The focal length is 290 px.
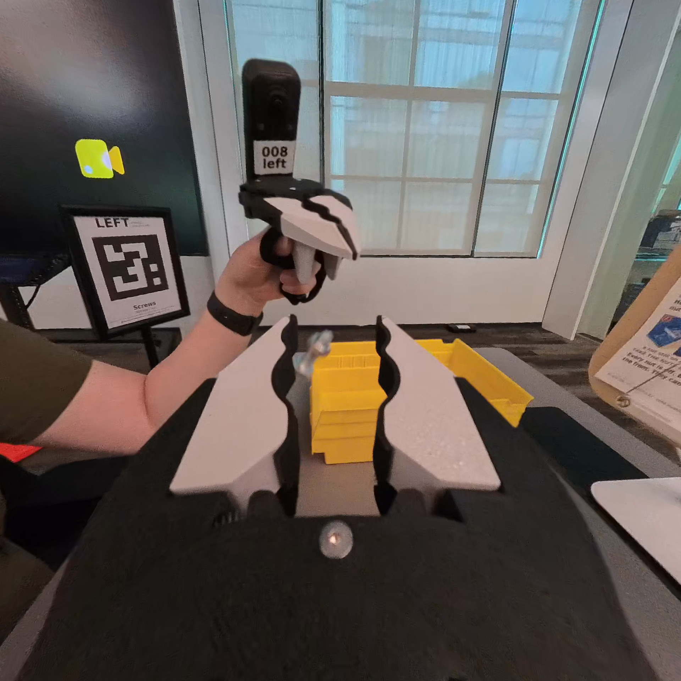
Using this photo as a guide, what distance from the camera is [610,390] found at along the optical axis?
330mm

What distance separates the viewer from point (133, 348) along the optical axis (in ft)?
8.217

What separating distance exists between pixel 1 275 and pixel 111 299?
1.016 metres

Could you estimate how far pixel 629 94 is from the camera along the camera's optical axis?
91.23 inches

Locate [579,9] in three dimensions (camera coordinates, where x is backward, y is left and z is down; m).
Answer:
(-2.330, -1.948, -2.700)

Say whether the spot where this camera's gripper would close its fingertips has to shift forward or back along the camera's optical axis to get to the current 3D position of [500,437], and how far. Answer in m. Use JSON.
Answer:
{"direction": "back", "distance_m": 0.080}

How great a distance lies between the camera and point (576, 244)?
2803 mm

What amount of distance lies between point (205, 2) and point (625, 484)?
3.461 metres

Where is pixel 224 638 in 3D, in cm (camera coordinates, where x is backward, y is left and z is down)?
(-4.0, 1.6, 4.2)

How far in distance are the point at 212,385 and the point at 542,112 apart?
3.734 metres

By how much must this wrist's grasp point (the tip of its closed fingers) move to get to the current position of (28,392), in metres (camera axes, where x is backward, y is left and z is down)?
(-0.130, 0.307, 0.065)

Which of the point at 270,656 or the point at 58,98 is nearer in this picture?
the point at 270,656

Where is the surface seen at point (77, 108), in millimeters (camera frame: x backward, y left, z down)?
(-1102, 1013, -895)

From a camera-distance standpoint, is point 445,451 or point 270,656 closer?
point 270,656

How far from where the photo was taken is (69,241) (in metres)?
0.624

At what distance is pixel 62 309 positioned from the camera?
102.39 inches

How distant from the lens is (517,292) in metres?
3.098

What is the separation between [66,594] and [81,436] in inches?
15.00

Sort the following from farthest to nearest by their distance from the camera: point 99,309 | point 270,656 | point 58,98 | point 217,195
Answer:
point 217,195, point 58,98, point 99,309, point 270,656

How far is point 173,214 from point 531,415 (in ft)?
4.833

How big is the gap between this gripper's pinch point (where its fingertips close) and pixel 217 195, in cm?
279.0

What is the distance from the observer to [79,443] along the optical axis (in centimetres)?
33.2

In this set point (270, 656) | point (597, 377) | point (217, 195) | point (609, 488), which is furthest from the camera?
point (217, 195)

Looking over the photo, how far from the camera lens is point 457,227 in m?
2.880

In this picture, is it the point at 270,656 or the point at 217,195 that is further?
the point at 217,195

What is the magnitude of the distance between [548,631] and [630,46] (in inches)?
158.63

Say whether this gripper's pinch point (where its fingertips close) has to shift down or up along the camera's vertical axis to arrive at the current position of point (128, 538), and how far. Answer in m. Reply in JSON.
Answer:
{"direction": "down", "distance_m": 0.050}
